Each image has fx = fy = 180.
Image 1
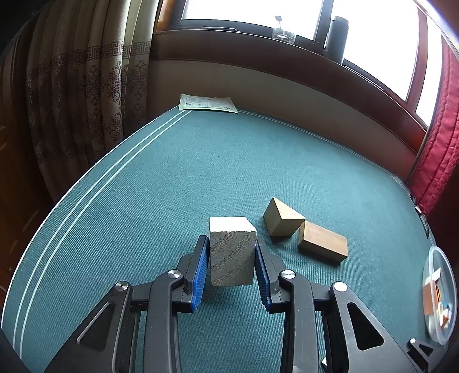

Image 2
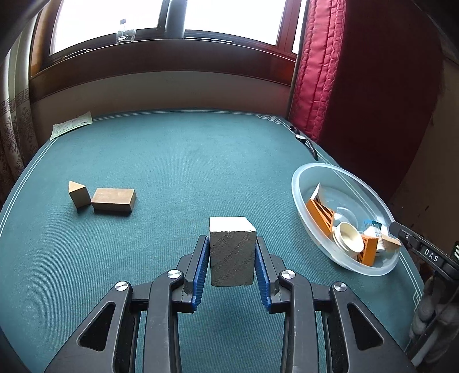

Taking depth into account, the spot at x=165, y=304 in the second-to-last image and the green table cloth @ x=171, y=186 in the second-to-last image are 15.3 cm apart.
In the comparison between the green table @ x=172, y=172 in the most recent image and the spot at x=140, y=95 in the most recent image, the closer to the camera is the green table @ x=172, y=172 in the most recent image.
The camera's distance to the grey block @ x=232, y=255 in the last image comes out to 10.8 cm.
